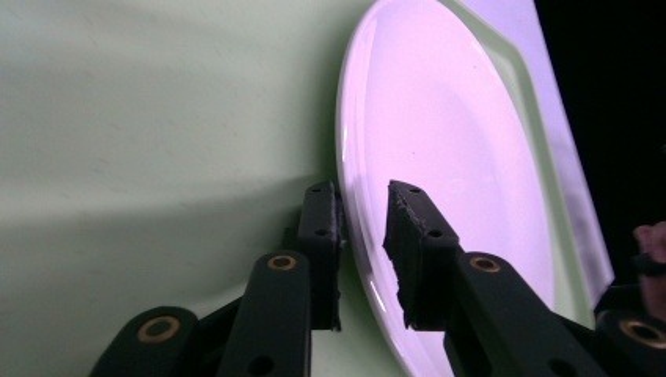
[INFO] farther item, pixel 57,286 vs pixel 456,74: Pixel 456,74
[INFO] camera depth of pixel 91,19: 0.080 meters
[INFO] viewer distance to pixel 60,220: 0.069 meters
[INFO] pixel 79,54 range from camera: 0.077 meters
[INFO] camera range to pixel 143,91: 0.086 meters
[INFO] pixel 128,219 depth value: 0.078 meters
